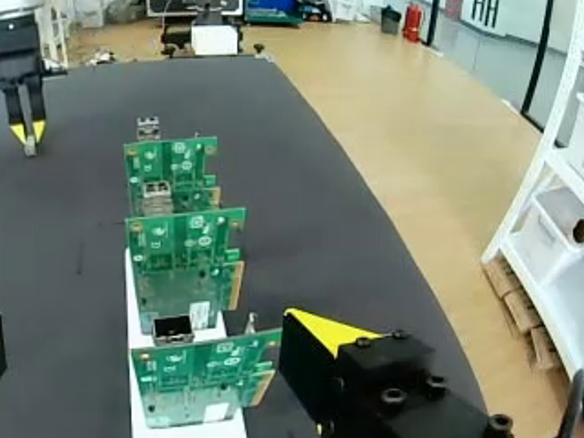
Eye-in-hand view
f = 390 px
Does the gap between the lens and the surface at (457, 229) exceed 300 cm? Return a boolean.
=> False
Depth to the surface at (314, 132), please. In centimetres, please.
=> Approx. 57.4 cm
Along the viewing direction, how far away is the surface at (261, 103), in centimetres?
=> Approx. 62.1 cm
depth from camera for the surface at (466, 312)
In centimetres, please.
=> Approx. 133.2 cm
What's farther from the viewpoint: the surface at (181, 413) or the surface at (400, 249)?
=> The surface at (400, 249)
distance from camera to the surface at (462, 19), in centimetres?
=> Approx. 358.7 cm
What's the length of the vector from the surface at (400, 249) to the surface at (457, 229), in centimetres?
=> Approx. 141.5 cm
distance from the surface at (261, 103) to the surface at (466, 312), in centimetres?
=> Approx. 115.4 cm
